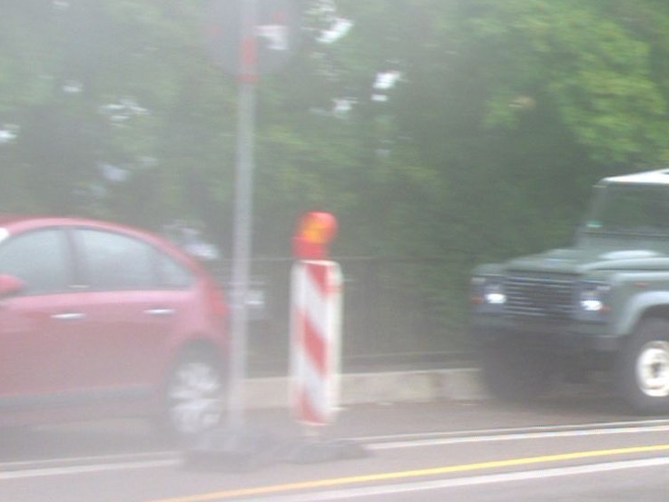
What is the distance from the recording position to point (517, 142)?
30185 millimetres

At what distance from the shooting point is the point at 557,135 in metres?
29.3

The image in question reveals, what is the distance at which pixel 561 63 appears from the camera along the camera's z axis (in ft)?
88.7

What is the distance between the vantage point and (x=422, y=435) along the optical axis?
22345 millimetres

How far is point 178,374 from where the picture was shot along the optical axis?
19.9m

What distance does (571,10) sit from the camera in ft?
88.5

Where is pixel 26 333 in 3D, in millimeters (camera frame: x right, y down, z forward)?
(-1849, 492, 18838)

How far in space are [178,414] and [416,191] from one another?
30.8 feet

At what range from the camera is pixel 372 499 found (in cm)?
1750

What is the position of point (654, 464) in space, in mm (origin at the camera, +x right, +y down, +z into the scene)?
(2085, 1386, 20233)

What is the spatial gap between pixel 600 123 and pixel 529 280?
231cm

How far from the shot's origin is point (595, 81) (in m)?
27.1

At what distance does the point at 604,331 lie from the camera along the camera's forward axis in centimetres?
2446

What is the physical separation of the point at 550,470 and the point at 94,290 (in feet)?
10.1

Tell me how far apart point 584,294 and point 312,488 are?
693 cm

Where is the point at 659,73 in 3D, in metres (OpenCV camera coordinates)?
(2.85, -1.55, 27.23)

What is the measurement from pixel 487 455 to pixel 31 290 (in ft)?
11.8
